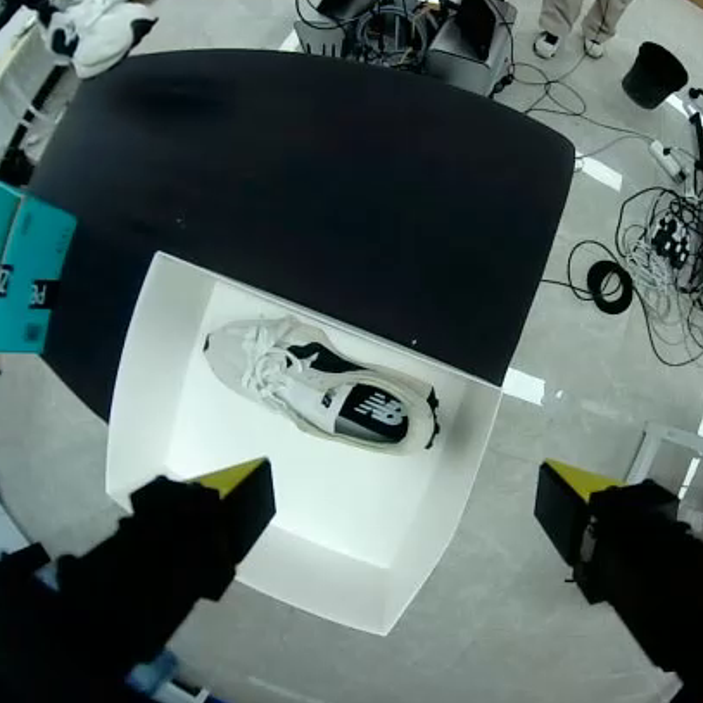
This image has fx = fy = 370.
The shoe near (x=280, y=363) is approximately 3.5 inches in width.
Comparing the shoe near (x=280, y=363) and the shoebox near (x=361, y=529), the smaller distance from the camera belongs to the shoe.
